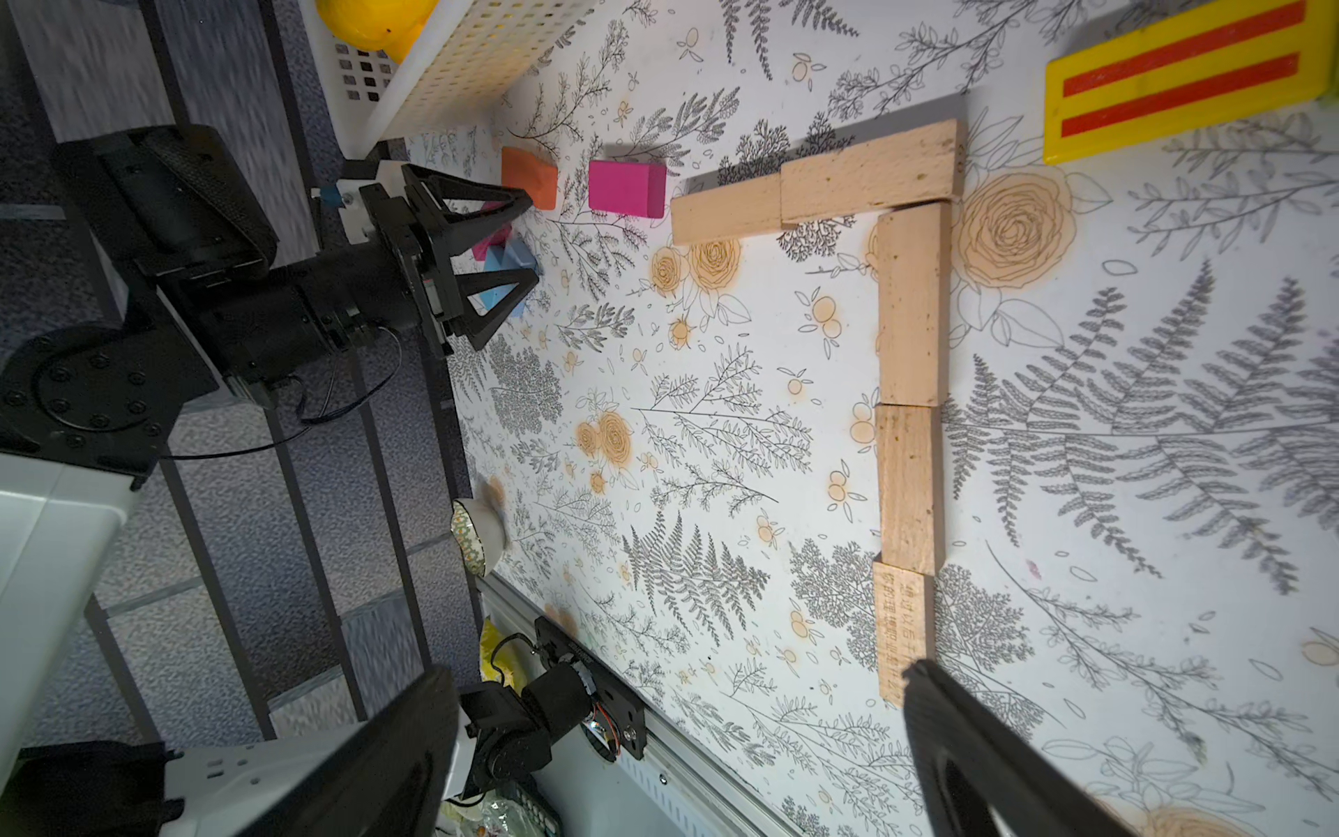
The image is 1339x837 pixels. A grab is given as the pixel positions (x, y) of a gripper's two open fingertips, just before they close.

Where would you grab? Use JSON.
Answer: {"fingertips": [[629, 232], [633, 143]]}

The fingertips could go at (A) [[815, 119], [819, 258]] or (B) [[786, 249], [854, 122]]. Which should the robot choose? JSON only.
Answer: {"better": "A", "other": "off_balance"}

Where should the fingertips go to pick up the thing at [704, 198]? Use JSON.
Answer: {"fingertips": [[855, 381], [988, 375]]}

